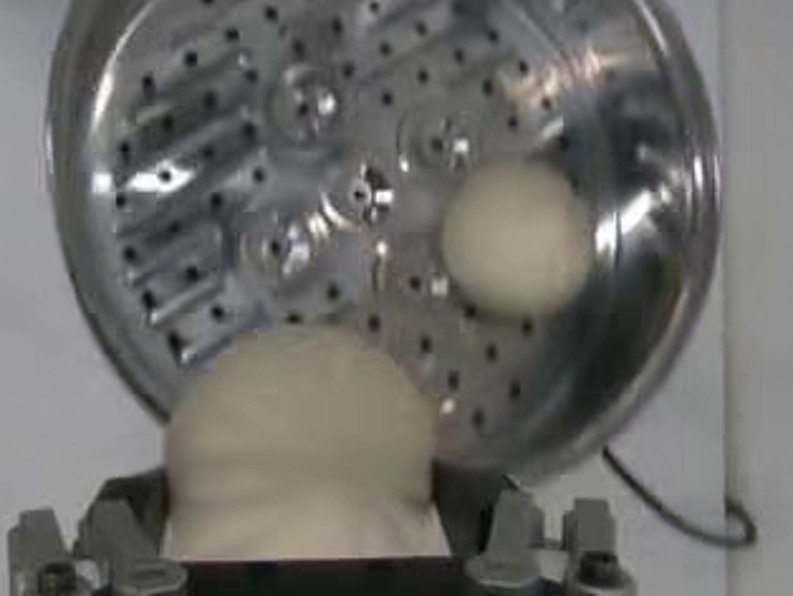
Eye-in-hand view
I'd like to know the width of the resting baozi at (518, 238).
6.8 cm wide.
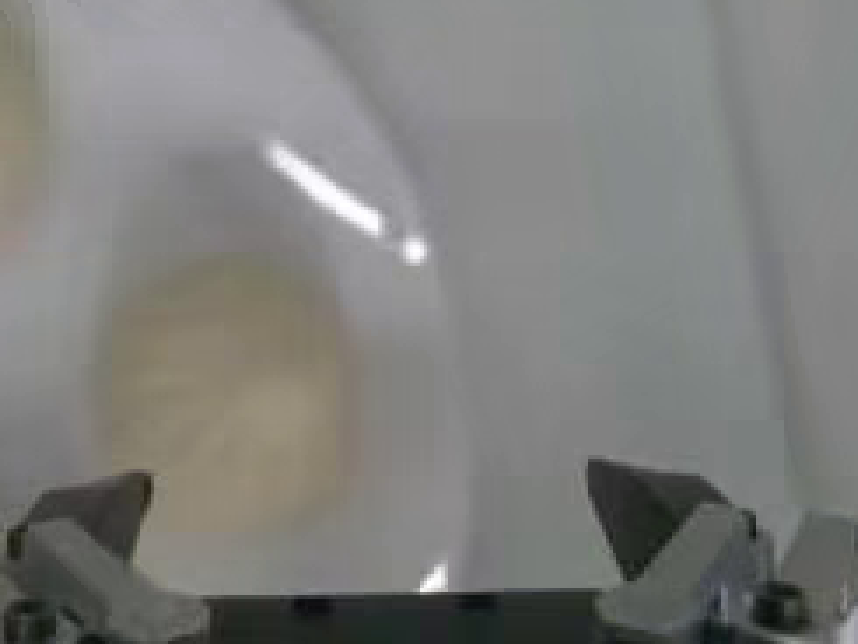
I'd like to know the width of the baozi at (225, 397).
8.2 cm wide.
